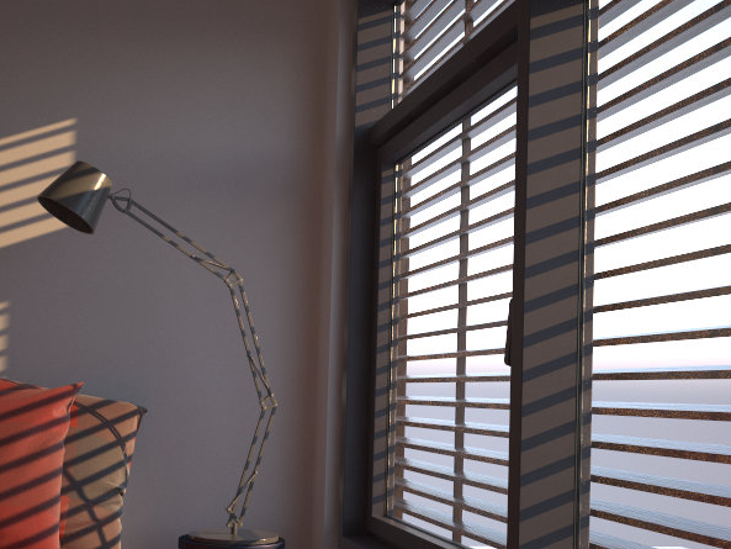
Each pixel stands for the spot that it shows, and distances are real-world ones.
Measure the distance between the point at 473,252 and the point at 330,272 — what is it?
3.07 feet

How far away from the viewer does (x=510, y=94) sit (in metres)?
2.73

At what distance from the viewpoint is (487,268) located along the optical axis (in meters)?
2.81

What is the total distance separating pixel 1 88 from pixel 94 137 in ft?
1.13

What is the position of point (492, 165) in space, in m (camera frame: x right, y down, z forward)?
(0.32, -0.27, 2.82)

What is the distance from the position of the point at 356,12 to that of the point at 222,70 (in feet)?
1.70

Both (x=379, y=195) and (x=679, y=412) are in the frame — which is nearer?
(x=679, y=412)

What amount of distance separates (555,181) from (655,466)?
2.13ft

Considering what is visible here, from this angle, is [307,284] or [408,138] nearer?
[408,138]

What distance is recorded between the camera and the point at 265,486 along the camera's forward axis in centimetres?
380

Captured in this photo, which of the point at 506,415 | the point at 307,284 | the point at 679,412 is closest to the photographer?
the point at 679,412

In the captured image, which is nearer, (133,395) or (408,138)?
(408,138)

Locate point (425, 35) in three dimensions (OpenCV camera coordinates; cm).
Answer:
(19, -74, 345)

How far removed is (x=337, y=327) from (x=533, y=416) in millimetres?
1559

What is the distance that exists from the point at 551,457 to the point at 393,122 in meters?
1.55

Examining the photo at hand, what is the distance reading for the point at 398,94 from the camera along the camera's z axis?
3704 mm

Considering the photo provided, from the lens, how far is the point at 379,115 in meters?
3.78

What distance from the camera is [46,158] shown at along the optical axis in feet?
12.2

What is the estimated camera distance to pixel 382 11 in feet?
12.5

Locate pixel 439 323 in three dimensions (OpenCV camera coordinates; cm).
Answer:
(21, 14, 315)

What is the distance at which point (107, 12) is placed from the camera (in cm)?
383

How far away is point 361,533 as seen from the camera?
11.9 ft

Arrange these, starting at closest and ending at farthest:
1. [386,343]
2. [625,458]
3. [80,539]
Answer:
[625,458] → [80,539] → [386,343]
